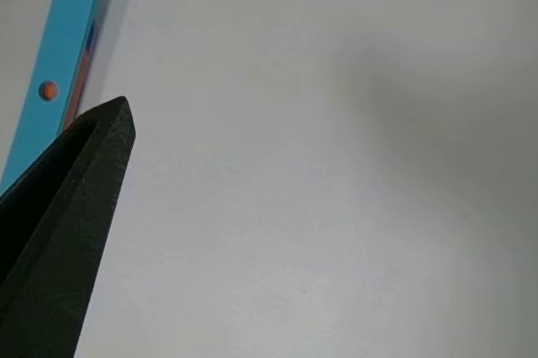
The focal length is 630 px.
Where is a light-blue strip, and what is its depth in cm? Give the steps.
Location: (53, 70)
Edge pixels: (31, 76), (82, 91)
Size in pixels = √((82 − 31)² + (91 − 76)²) = 53 px
True size ≈ 2.3 cm
Distance = focal length × true size / size in pixels = 630 × 2.3 / 53 = 27.3 cm
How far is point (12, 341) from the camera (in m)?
0.075
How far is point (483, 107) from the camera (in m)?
0.262
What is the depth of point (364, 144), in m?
0.268
